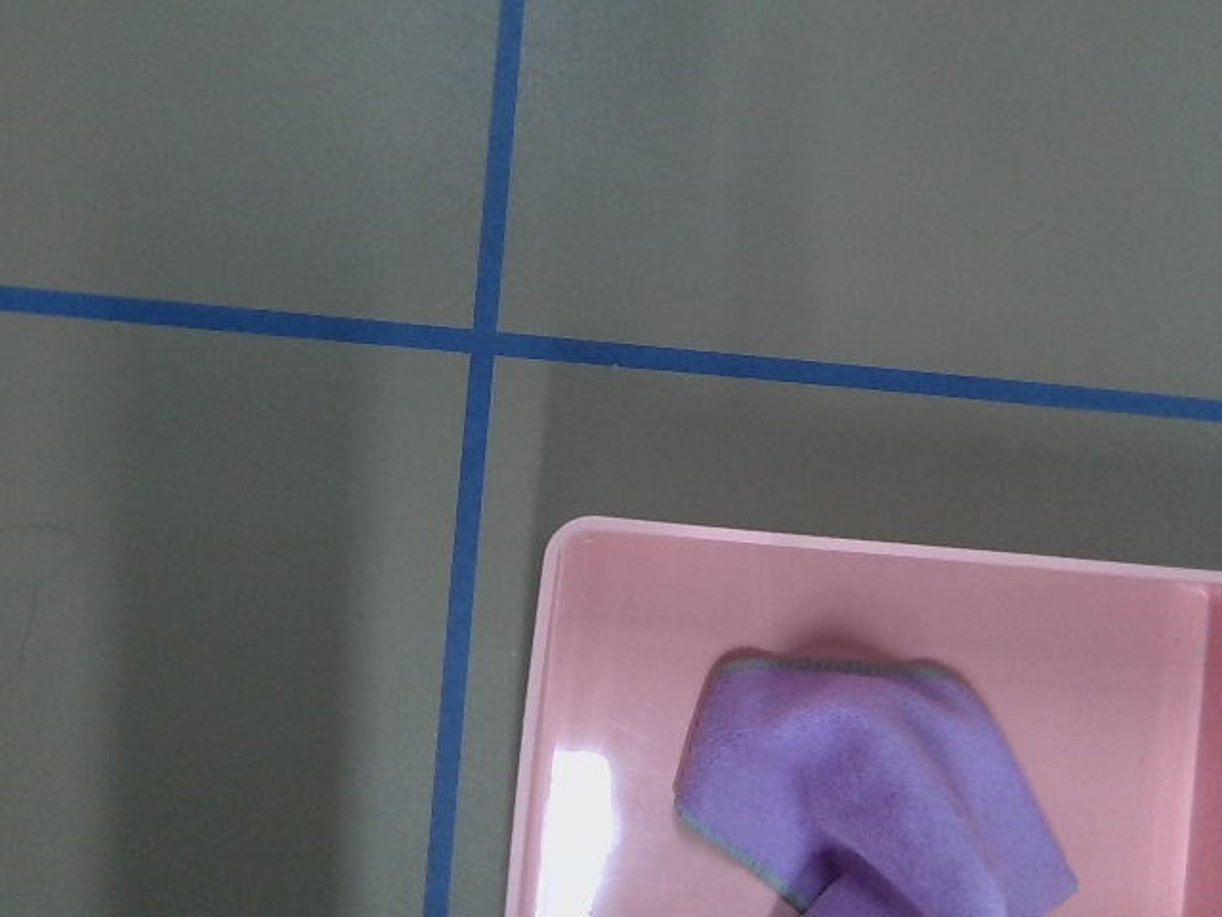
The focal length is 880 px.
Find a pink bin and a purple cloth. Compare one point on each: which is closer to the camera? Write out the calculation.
Pink bin: at (1093, 660), depth ≈ 40.1 cm
Purple cloth: at (863, 784), depth ≈ 33.7 cm
Compare the depths: 33.7 < 40.1
Closer to the camera: purple cloth
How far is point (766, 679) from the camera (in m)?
0.372
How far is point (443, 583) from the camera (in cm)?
37.3
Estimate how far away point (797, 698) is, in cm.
35.8
